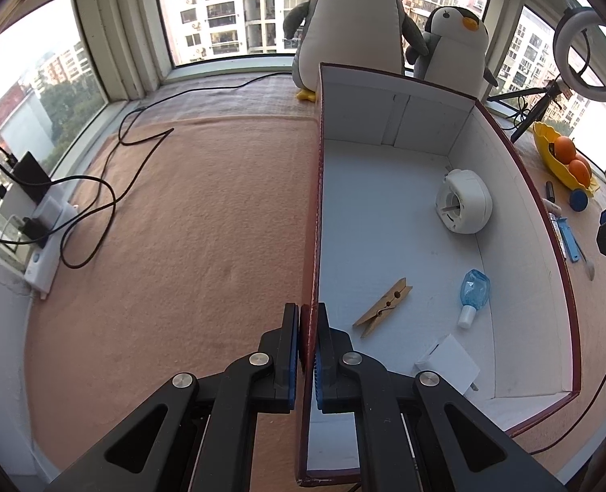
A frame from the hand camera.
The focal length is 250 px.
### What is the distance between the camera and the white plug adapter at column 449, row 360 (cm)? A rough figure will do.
15 centimeters.

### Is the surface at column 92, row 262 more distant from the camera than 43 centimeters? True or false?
False.

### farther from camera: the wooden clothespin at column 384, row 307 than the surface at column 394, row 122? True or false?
False.

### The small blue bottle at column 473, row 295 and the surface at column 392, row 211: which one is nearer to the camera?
The small blue bottle at column 473, row 295.

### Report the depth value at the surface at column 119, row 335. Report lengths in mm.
172 millimeters.

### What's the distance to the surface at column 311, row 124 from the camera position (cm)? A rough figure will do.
30 centimeters.

